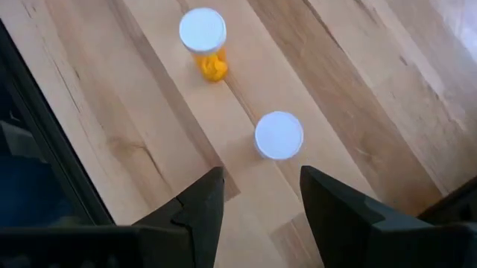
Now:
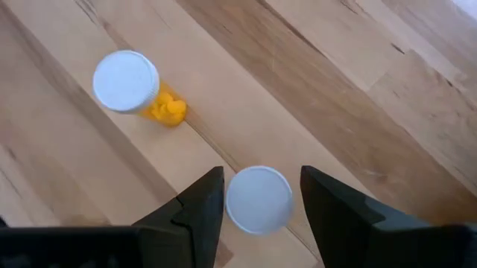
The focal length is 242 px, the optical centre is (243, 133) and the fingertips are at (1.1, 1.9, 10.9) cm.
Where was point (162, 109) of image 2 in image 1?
[210, 65]
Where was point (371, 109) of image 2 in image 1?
[372, 103]
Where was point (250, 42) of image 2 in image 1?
[287, 28]
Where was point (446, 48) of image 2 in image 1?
[441, 69]
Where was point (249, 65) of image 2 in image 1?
[283, 46]
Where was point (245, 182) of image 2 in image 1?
[270, 122]
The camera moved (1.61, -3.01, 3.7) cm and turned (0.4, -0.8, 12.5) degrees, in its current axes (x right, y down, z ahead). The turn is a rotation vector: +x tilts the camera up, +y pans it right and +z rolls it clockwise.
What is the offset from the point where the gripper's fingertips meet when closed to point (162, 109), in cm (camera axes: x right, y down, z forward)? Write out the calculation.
Match in image 1: (210, 65)
Lens distortion: small
Without the rotation = (210, 65) rotated by (-0.4, 0.8, -12.5) degrees = (200, 75)
Parallax in x = 200 - 162 = 38 px
Pixels from centre = 200 - 243 = -43 px
Depth = (focal length * move right - pixels from centre * move ahead) / parallax = (242 * 1.61 - (-43) * 3.7) / 38 = (389.62 - (-159.1)) / 38 = 548.72 / 38 = 14.4 cm
Right of the camera = (x - centre x) * depth / focal length = (162 - 243) * 14.4 / 242 = -4.8 cm
Down from the camera = (y - centre y) * depth / focal length = (109 - 133) * 14.4 / 242 = -1.4 cm
From the fingertips = (right, down, depth) - fingertips = (-4.8, -1.4, 14.4) - (1.1, 1.9, 10.9) = (-5.9, -3.3, 3.5) cm
Between the fingers? no
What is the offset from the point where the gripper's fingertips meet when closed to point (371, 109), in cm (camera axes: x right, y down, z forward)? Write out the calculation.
Match in image 1: (372, 103)
Lens distortion: small
Without the rotation = (372, 103) rotated by (-0.4, 0.8, -12.5) degrees = (367, 77)
Parallax in y = 77 - 109 = -32 px
Pixels from centre = 77 - 133 = -56 px
Depth = (focal length * move down - pixels from centre * move ahead) / parallax = (242 * (-3.01) - (-56) * 3.7) / (-32) = (-728.42 - (-207.2)) / (-32) = -521.22 / (-32) = 16.3 cm
Right of the camera = (x - centre x) * depth / focal length = (371 - 243) * 16.3 / 242 = 8.6 cm
Down from the camera = (y - centre y) * depth / focal length = (109 - 133) * 16.3 / 242 = -1.6 cm
From the fingertips = (right, down, depth) - fingertips = (8.6, -1.6, 16.3) - (1.1, 1.9, 10.9) = (7.5, -3.5, 5.4) cm
Between the fingers? no
